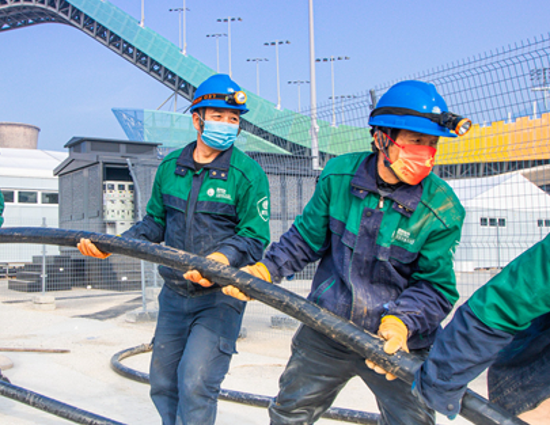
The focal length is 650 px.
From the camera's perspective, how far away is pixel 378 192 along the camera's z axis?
8.14 ft

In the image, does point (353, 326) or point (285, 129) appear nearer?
point (353, 326)

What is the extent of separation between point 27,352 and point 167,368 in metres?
4.51

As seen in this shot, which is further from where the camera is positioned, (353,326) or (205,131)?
(205,131)

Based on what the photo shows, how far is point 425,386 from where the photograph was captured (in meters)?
1.88

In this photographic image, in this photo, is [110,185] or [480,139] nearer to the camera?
[480,139]

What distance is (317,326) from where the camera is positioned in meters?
2.29

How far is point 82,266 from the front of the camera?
1664cm

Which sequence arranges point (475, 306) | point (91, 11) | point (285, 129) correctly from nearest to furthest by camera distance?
point (475, 306)
point (285, 129)
point (91, 11)

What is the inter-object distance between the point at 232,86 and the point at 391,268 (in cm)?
140

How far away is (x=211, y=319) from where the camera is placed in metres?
3.13

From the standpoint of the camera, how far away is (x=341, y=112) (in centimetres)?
739

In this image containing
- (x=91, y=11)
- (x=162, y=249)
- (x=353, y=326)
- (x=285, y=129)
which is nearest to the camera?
(x=353, y=326)

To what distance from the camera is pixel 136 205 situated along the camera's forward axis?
16.1 m

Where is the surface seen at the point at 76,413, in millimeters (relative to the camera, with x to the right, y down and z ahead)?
(-1176, 1212, 4056)

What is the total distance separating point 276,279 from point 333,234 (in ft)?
1.04

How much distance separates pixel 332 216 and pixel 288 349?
5140 millimetres

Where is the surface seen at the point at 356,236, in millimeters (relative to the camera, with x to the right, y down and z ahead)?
(315, 94, 2489)

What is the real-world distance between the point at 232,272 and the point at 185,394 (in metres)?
0.77

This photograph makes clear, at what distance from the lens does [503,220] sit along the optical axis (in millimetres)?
7258

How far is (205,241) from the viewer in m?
3.27

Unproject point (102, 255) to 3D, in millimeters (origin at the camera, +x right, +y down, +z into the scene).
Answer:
(-869, 228, 3487)

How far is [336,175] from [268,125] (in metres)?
7.27
